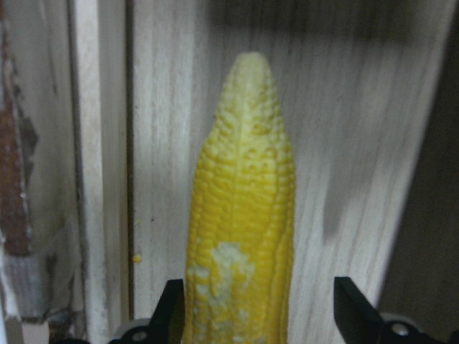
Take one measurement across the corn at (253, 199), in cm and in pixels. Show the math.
Real size ~ 3.8 cm
Edges: (192, 196), (293, 202)
Size in pixels = sqrt((293 - 192)**2 + (202 - 196)**2) = 101 px
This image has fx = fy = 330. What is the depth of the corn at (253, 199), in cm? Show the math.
Distance from the camera = focal length * real size / size in pixels = 330 * 3.8 / 101 = 12.4 cm
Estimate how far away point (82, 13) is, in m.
0.103
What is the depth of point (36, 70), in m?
0.085
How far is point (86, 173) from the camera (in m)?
0.117
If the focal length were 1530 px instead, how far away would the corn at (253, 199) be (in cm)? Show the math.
Distance from the camera = focal length * real size / size in pixels = 1530 * 3.8 / 101 = 57.6 cm
